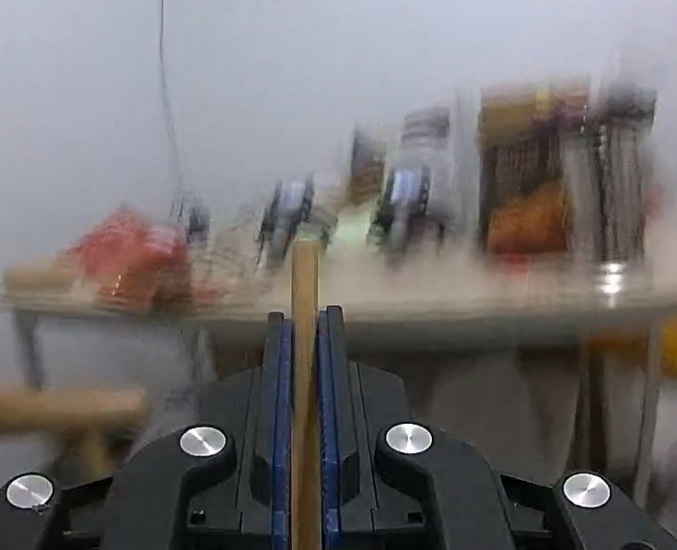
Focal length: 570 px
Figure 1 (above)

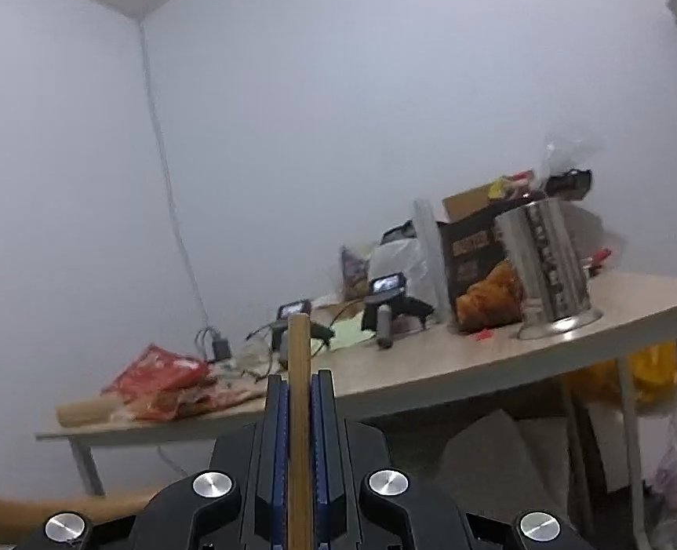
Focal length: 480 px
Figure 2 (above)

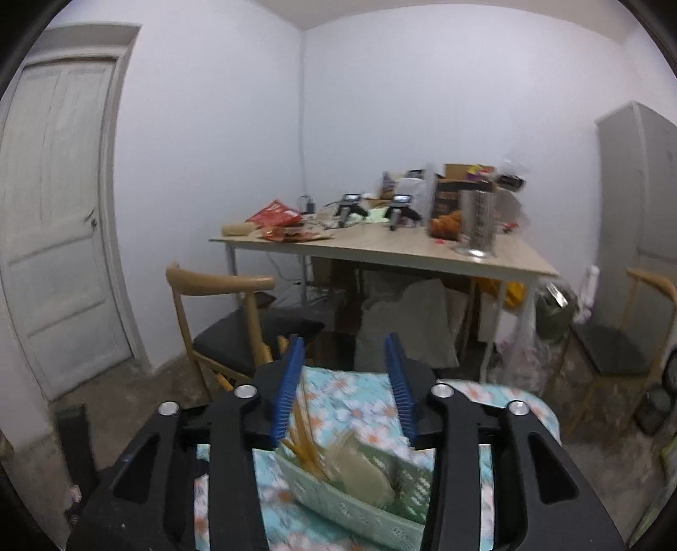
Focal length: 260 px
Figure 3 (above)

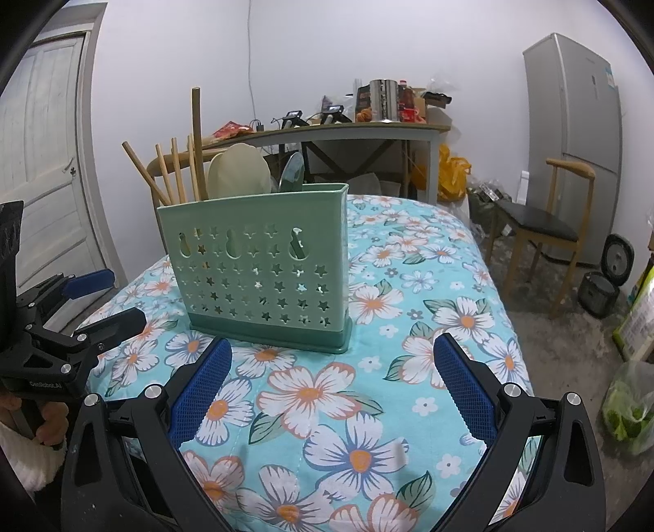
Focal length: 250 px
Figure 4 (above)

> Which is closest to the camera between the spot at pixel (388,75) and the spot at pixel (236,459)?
spot at pixel (236,459)
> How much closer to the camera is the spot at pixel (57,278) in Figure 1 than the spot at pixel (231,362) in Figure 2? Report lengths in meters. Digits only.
0.44
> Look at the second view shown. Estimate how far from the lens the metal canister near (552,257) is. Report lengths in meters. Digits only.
0.55
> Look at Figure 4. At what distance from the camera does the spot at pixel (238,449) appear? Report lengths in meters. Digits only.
0.13
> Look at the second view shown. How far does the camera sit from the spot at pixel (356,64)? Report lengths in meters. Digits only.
1.95
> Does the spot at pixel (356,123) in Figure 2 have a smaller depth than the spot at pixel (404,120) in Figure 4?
No
